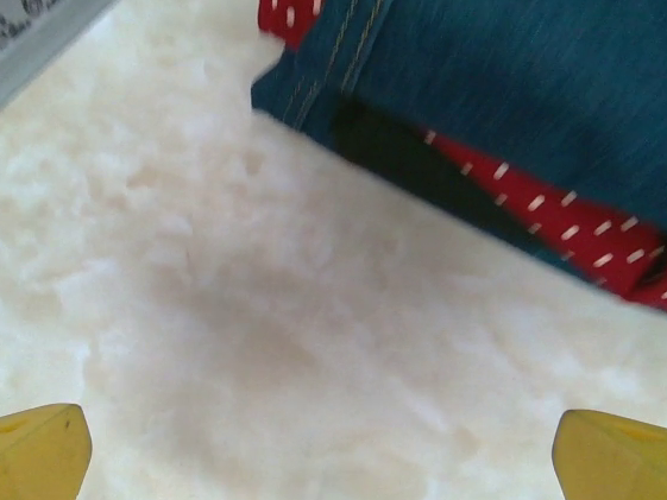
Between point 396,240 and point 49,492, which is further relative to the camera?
point 396,240

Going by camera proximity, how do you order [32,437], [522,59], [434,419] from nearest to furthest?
[32,437] < [522,59] < [434,419]

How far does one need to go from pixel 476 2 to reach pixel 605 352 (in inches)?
5.90

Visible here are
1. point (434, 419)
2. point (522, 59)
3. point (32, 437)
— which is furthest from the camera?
point (434, 419)

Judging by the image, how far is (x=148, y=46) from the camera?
0.742 feet

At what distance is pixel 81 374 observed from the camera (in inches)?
6.60

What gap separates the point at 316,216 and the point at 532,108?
94 mm

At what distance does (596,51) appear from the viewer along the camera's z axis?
0.460ft

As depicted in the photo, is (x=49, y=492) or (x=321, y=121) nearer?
(x=49, y=492)

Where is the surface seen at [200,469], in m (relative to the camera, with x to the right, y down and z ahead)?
(-0.047, 0.078, 0.162)

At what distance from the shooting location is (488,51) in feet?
0.462

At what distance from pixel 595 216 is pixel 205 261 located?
149 millimetres

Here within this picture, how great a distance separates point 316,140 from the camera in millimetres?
215

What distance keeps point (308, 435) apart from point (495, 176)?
0.386ft

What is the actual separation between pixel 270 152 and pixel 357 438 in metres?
0.127

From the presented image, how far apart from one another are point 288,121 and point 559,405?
0.547ft

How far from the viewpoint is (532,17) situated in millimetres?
139

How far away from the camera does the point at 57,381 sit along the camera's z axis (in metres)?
0.166

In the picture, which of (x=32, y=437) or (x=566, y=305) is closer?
(x=32, y=437)

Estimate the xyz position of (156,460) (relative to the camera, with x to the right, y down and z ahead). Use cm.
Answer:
(-6.3, 7.4, 16.1)

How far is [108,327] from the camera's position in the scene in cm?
17.5

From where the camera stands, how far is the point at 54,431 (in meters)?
0.081

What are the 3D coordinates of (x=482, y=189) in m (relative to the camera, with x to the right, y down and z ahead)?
(0.059, -0.024, 0.190)
